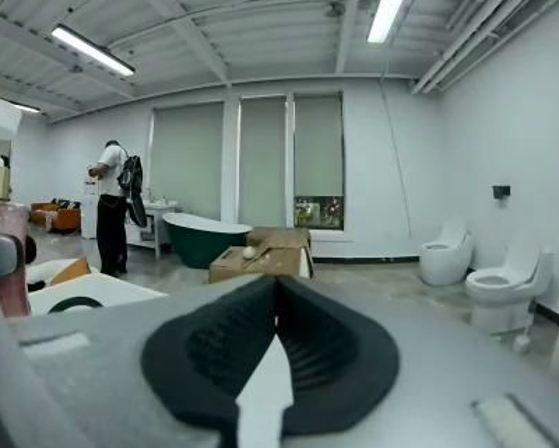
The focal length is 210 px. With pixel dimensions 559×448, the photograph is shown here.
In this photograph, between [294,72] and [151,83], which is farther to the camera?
[151,83]

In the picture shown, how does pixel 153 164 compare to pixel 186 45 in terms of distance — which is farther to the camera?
pixel 153 164

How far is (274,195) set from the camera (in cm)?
332.5

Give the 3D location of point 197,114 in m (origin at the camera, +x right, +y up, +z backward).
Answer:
(-1.480, 1.896, -3.241)

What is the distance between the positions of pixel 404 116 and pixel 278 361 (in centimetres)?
341.9

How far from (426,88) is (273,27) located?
2.427 metres

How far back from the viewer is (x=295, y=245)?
1733 millimetres

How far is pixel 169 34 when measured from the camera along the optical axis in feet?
5.618

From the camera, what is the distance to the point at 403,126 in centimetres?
270.6

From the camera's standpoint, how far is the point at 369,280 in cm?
259.0

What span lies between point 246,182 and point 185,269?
63.37 inches

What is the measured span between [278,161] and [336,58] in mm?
1825

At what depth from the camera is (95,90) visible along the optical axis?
2.785 metres

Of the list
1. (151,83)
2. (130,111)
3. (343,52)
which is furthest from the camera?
(130,111)

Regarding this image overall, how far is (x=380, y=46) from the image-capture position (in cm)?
199.4

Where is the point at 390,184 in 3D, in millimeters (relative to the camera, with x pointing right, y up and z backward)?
(1665, 536, -2904)

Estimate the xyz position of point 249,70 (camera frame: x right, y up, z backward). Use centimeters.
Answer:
(-47.2, 232.3, -265.2)

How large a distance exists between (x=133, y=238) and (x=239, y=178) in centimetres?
203.0

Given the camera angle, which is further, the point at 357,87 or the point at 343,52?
the point at 357,87

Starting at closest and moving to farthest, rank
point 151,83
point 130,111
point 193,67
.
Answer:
point 193,67, point 151,83, point 130,111

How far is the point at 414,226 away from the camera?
2922mm

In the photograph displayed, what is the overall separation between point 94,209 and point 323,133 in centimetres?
469.5

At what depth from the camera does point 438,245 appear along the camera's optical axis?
2.300 meters
